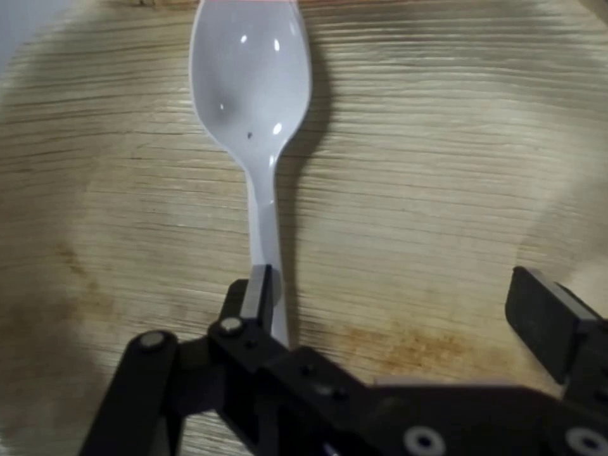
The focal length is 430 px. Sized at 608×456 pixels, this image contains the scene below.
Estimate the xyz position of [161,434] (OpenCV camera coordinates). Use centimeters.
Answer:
(-2.7, 3.9, 8.2)

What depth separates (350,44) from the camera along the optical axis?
0.143m

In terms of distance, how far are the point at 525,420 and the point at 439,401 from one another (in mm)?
15

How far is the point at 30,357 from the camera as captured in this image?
0.548 ft

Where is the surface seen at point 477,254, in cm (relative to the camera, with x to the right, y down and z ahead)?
(6.1, 0.9, 15.3)

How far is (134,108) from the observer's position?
0.157 metres

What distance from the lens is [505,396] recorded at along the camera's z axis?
0.277 feet

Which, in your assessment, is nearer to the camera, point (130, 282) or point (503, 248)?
point (503, 248)

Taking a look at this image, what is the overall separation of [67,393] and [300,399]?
0.135 metres

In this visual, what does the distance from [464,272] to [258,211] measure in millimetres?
77

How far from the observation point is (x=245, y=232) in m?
0.166

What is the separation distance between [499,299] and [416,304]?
2.9 centimetres

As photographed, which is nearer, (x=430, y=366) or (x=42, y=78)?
(x=42, y=78)

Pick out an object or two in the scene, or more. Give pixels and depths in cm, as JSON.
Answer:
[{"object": "white spoon", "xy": [250, 82], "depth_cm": 14.1}, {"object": "light tan wooden plate", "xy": [410, 189], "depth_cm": 15.3}]

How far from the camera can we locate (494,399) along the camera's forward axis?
84 millimetres

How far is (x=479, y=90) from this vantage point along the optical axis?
0.137m

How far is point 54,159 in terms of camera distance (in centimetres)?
15.6

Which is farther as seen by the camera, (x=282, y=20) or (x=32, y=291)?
(x=32, y=291)
